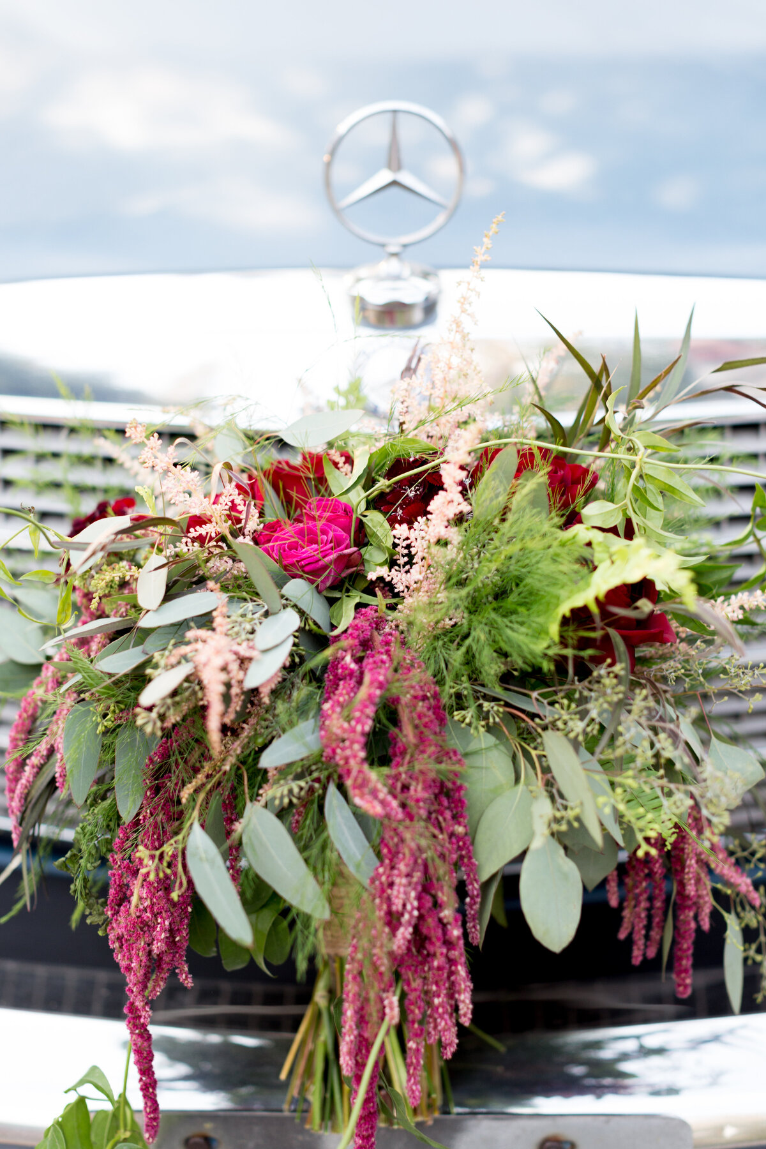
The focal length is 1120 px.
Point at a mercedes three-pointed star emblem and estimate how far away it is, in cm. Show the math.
Position in the image: (394, 175)
Edges: (385, 101), (403, 247)
Size in the image = sqrt((403 - 385)^2 + (247 - 101)^2) = 147 px
Real size: about 7.5 cm
Depth = focal length * real size / size in the image = 1120 * 7.5 / 147 = 57.1 cm
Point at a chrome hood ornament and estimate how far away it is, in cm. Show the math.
Position in the image: (393, 272)
Edges: (393, 100), (395, 325)
Size in the image = sqrt((395 - 393)^2 + (325 - 100)^2) = 225 px
Real size: about 11.5 cm
Depth = focal length * real size / size in the image = 1120 * 11.5 / 225 = 57.2 cm
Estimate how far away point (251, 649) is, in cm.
29.9
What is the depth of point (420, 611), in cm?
32.3
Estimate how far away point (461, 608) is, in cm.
32.6
